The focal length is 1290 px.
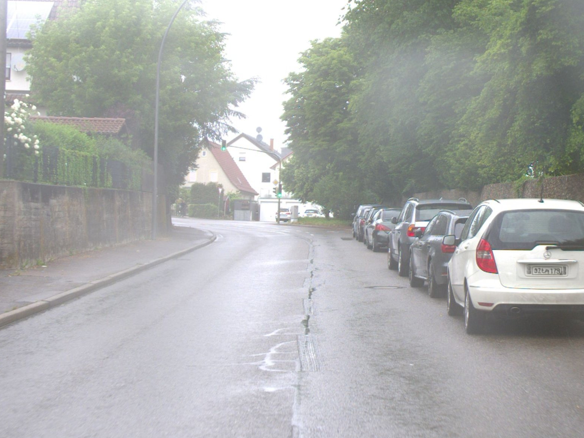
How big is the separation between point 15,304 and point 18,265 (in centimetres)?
793

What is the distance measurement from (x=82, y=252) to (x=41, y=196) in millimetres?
4478

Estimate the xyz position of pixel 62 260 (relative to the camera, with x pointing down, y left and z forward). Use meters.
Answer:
(0.95, 5.19, 29.20)

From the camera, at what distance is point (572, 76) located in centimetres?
2604

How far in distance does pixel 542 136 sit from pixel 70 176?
1176 cm

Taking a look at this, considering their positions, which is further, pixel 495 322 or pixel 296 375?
pixel 495 322

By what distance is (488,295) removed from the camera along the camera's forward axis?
14.6m

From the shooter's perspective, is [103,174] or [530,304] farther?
[103,174]

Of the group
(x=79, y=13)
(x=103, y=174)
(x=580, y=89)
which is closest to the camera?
(x=580, y=89)

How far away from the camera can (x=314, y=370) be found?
1174 centimetres

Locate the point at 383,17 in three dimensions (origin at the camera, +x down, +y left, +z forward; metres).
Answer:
(-9.29, -4.24, 59.60)

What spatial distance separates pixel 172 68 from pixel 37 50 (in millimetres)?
8598

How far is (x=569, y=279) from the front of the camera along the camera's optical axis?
14482mm

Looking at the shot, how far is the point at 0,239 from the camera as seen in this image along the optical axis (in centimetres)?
2582

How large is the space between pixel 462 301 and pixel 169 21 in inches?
1390

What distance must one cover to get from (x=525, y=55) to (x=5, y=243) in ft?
36.2

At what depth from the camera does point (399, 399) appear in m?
10.2

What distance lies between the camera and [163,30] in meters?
50.3

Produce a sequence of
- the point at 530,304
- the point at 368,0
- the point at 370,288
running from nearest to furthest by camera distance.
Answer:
the point at 530,304 < the point at 370,288 < the point at 368,0

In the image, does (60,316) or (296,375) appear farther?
(60,316)

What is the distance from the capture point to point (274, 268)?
29.5 m

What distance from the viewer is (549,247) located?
1446 cm

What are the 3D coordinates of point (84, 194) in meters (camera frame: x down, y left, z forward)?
(-0.63, 5.23, 32.46)
